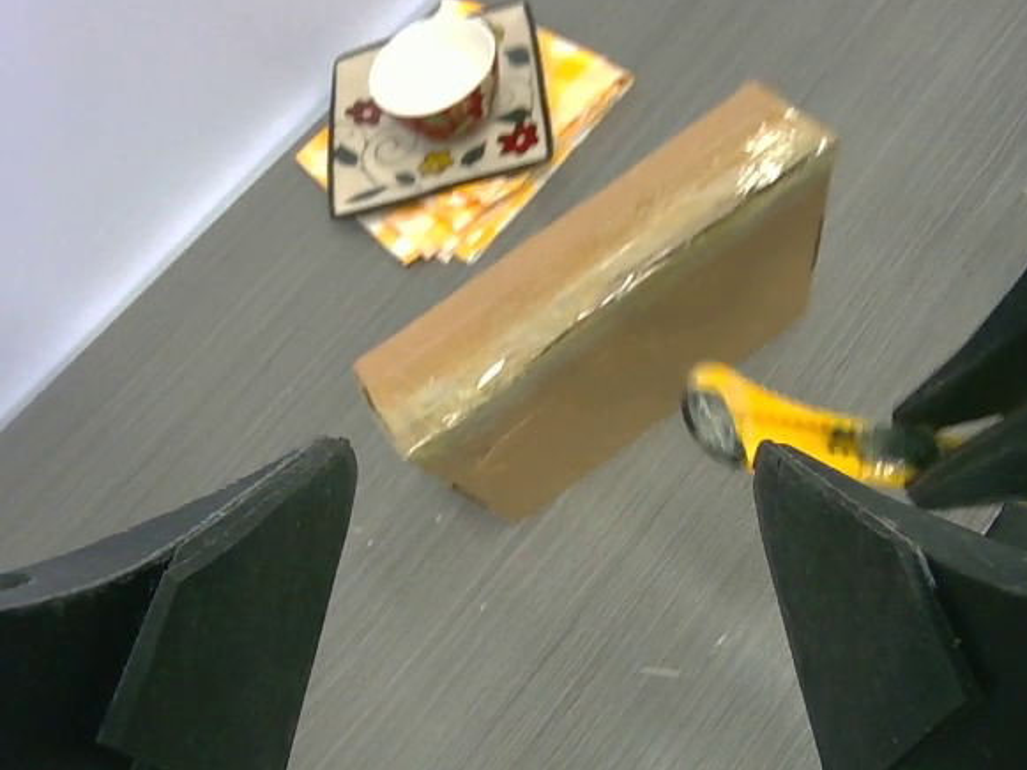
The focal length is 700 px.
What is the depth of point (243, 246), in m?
0.672
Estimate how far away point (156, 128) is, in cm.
64.2
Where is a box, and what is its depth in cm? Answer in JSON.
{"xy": [513, 389], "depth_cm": 33.5}
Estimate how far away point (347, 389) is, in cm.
57.2
